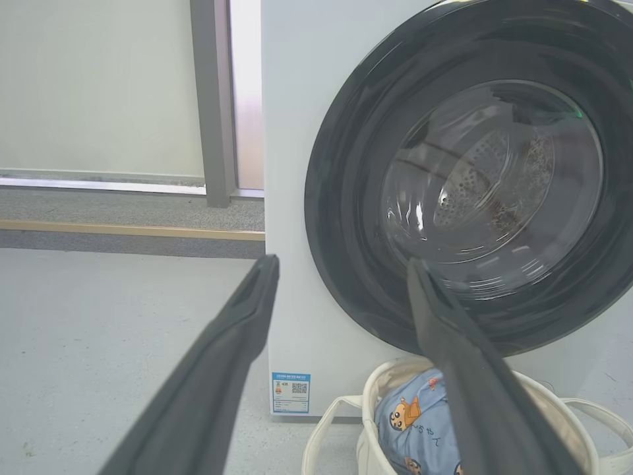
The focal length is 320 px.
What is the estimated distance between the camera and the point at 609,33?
26.7 centimetres

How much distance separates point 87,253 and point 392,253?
0.962 meters

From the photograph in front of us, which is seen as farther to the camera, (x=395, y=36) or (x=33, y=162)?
(x=33, y=162)

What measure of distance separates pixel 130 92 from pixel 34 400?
0.848 metres

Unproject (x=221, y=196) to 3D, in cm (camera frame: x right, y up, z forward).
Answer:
(-29.7, 13.0, 105.9)

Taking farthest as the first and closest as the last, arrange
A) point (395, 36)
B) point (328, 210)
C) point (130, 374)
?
point (130, 374), point (328, 210), point (395, 36)

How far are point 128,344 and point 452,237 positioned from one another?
0.685m

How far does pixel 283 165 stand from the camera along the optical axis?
0.375 m

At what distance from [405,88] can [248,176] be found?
0.832 metres

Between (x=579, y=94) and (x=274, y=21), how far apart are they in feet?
1.067

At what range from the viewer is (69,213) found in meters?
1.007

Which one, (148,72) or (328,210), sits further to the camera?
(148,72)

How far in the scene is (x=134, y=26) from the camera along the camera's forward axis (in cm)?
94.2

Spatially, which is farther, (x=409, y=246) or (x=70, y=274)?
(x=70, y=274)

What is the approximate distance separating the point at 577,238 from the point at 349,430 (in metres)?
0.474

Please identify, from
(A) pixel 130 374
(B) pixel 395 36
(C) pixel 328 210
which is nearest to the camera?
(B) pixel 395 36

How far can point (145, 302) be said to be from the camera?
2.752 feet

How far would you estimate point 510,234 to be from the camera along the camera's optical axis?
0.428 m

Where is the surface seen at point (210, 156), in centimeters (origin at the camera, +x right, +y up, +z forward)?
(-31.7, 24.4, 100.3)

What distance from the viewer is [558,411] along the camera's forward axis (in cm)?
40.5

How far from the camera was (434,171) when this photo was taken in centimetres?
39.3

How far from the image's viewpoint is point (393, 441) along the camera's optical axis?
1.347ft

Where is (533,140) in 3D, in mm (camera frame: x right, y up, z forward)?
(259, 117, 361)
